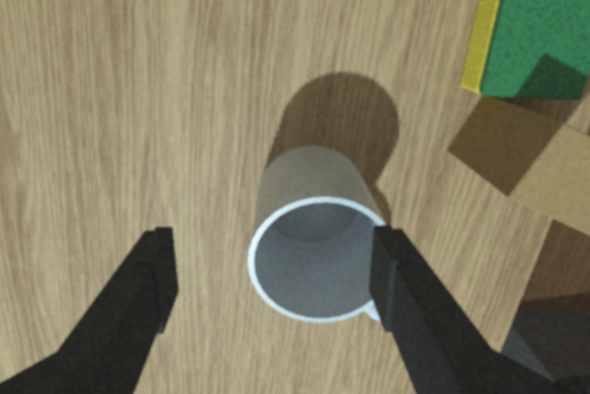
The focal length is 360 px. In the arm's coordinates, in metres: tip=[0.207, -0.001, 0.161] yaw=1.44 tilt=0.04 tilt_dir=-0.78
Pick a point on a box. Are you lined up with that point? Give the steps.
Box: pixel (551, 166)
Going straight down, the gripper lands at: (277, 128)
Gap right in the image ≈ 0.142 m
Gap up in the image ≈ 0.001 m
Image right, in the arm's axes = (cos(yaw), sin(yaw)) = (cos(1.44), sin(1.44)) = (0.130, 0.991)
Image up, in the arm's axes = (-sin(yaw), cos(yaw)) = (-0.991, 0.130)
Move = gap right × image right + gap up × image up = 0.142 × (0.130, 0.991) + 0.001 × (-0.991, 0.130) = (0.017, 0.141) m
Target = tip + move = (0.207, -0.001) + (0.017, 0.141) = (0.224, 0.140) m
Distance to move = √(0.017² + 0.141²) = 0.142 m
Lined up (within 0.02 m)? 0.142 ≥ 0.02, so no
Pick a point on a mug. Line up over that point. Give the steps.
Mug: pixel (314, 238)
Going straight down, the gripper lands at: (277, 128)
Gap right in the image ≈ 0.029 m
Gap up in the image ≈ -0.090 m
Image right, in the arm's axes = (cos(yaw), sin(yaw)) = (cos(1.44), sin(1.44)) = (0.130, 0.991)
Image up, in the arm's axes = (-sin(yaw), cos(yaw)) = (-0.991, 0.130)
Move = gap right × image right + gap up × image up = 0.029 × (0.130, 0.991) + (-0.090) × (-0.991, 0.130) = (0.093, 0.017) m
Target = tip + move = (0.207, -0.001) + (0.093, 0.017) = (0.300, 0.016) m
Distance to move = √(0.093² + 0.017²) = 0.095 m
Lined up already (within 0.02 m)? 0.095 ≥ 0.02, so no
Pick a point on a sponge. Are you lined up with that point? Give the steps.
Sponge: pixel (545, 8)
Going straight down, the gripper lands at: (277, 128)
Gap right in the image ≈ 0.152 m
Gap up in the image ≈ 0.079 m
Image right, in the arm's axes = (cos(yaw), sin(yaw)) = (cos(1.44), sin(1.44)) = (0.130, 0.991)
Image up, in the arm's axes = (-sin(yaw), cos(yaw)) = (-0.991, 0.130)
Move = gap right × image right + gap up × image up = 0.152 × (0.130, 0.991) + 0.079 × (-0.991, 0.130) = (-0.059, 0.161) m
Target = tip + move = (0.207, -0.001) + (-0.059, 0.161) = (0.148, 0.160) m
Distance to move = √((-0.059)² + 0.161²) = 0.171 m
Lined up (within 0.02 m)? 0.171 ≥ 0.02, so no
